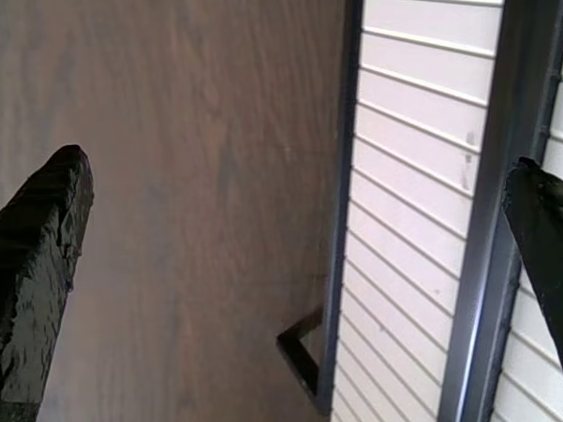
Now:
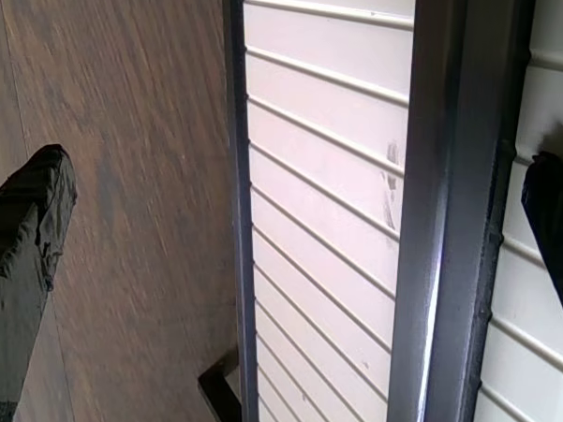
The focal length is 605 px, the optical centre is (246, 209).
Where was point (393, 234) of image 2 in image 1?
[465, 190]
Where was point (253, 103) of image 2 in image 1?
[361, 105]
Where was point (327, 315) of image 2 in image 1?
[408, 257]
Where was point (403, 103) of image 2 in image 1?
[482, 106]
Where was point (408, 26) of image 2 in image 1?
[487, 56]
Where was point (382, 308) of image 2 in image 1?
[452, 243]
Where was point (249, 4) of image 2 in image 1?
[367, 34]
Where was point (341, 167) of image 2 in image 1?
[431, 147]
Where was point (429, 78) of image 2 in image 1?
[498, 87]
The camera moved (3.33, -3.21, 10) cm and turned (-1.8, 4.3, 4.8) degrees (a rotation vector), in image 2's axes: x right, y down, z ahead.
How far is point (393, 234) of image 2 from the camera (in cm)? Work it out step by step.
Match in image 1: (465, 190)
Lens distortion: small
With the camera's turn undone = (465, 190) rotated by (1.8, -4.3, -4.8) degrees = (412, 156)
Disparity in y = 156 - 234 = -78 px
Pixels from centre = 156 - 209 = -53 px
Depth = (focal length * move down - pixels from centre * move ahead) / disparity = (605 * (-3.21) - (-53) * 10) / (-78) = (-1942.05 - (-530)) / (-78) = -1412.05 / (-78) = 18.1 cm
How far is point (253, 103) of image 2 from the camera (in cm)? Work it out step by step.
Match in image 1: (361, 105)
Lens distortion: small
With the camera's turn undone = (361, 105) rotated by (1.8, -4.3, -4.8) degrees = (305, 79)
Disparity in x = 305 - 253 = 52 px
Pixels from centre = 305 - 246 = 59 px
Depth = (focal length * move right - pixels from centre * move ahead) / disparity = (605 * 3.33 - 59 * 10) / 52 = (2014.65 - 590) / 52 = 1424.65 / 52 = 27.4 cm
